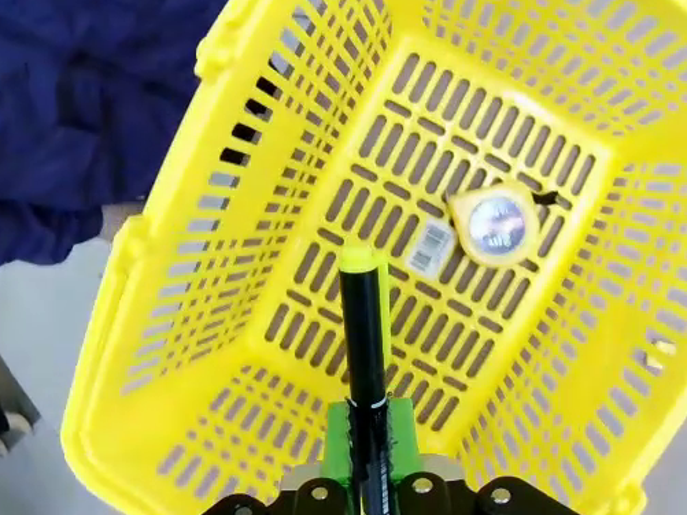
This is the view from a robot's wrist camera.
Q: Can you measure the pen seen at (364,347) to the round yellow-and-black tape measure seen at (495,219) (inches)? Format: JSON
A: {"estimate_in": 9}
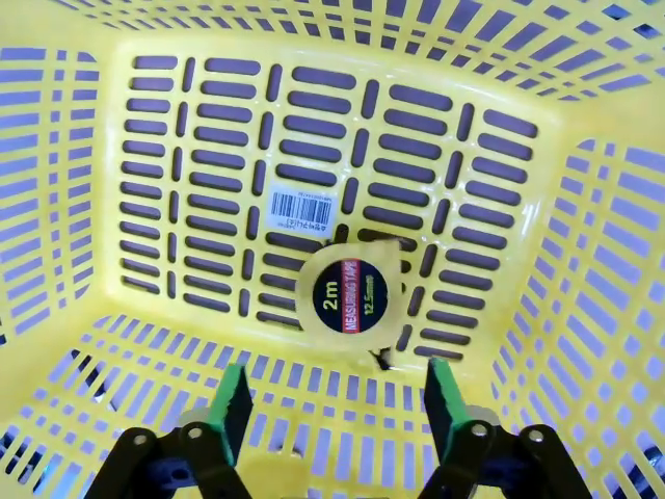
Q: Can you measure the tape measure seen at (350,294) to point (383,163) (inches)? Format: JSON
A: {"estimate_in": 3}
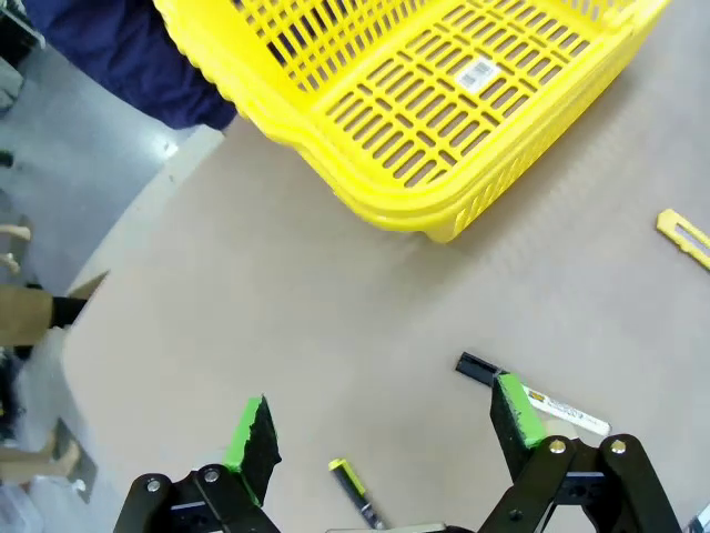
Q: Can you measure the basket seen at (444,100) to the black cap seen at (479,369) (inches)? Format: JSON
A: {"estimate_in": 9}
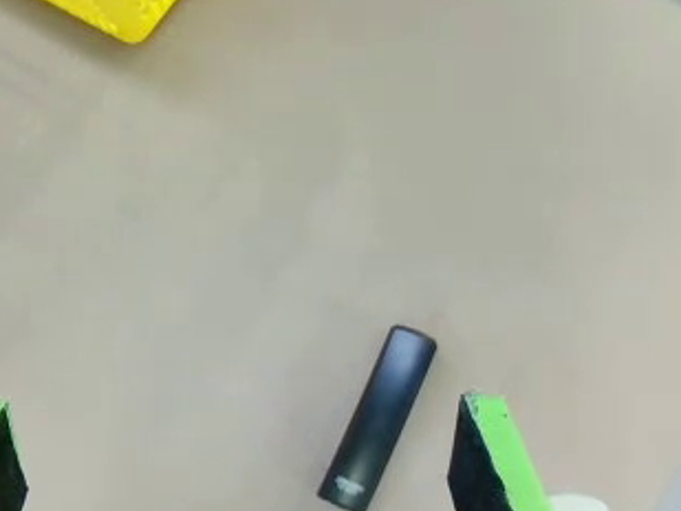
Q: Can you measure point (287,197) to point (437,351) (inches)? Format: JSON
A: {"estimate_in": 6}
